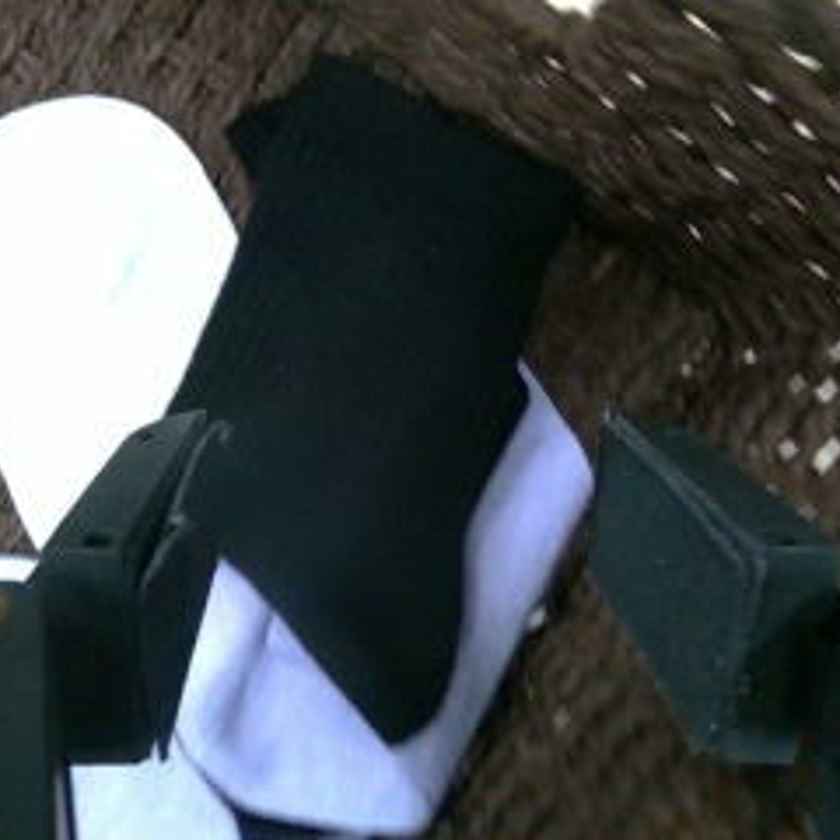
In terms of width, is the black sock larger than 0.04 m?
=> yes
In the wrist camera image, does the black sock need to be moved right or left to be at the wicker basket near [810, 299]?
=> right
